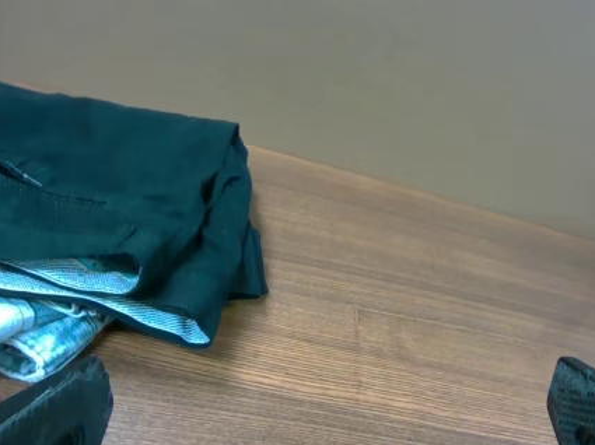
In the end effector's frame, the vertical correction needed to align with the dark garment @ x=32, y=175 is 0.036m down.
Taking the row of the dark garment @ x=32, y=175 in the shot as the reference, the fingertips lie below it.
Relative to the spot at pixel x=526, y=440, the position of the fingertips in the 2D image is higher.
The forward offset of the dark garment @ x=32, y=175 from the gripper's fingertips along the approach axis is 0.216m.
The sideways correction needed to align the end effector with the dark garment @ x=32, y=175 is 0.204m left.
